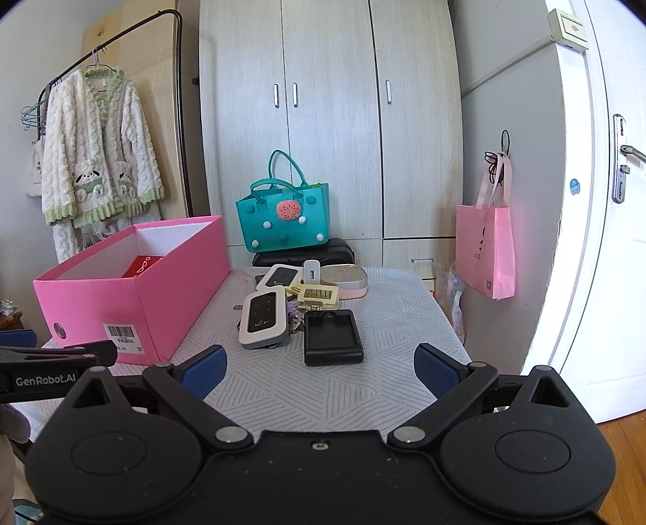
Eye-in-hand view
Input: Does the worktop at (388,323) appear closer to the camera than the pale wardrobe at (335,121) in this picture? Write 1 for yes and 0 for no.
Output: 1
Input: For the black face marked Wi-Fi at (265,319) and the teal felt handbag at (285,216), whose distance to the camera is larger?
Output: teal felt handbag
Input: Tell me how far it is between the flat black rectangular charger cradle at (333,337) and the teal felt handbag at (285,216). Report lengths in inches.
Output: 28.7
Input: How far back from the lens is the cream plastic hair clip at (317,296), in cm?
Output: 41.1
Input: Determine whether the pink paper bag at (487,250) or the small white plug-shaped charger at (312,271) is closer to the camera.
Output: small white plug-shaped charger
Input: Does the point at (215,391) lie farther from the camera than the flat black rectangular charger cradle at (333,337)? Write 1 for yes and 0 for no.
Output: 0
